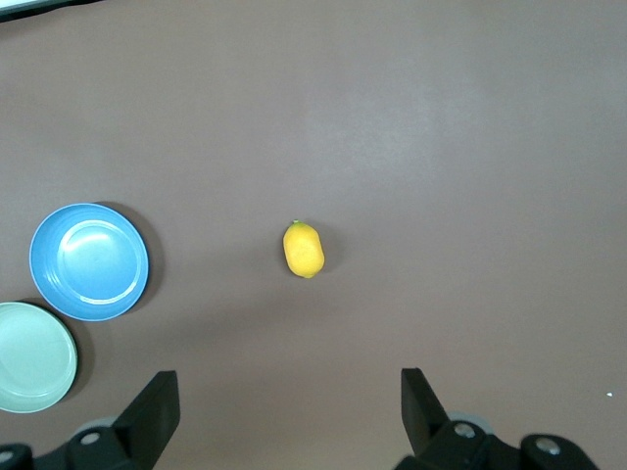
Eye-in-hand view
(1) How far does the mint plate at (x=34, y=356) lie from the point of view of this shot, in cm?
Solution: approx. 64.9 centimetres
(2) Work out how far the point at (x=441, y=272) is from the camera's viewpoint. I need it in cm.
Solution: approx. 62.6 centimetres
(3) Checking: how far is the lemon at (x=305, y=249) from my camera right now, in cm?
Solution: approx. 55.8 centimetres
(4) I want to know how far the point at (x=234, y=43) is from the camera. I need it in cm.
Solution: approx. 59.3 centimetres
(5) Please report the distance between the lens and the point at (x=199, y=414). I need it in cm.
Solution: approx. 66.6 centimetres
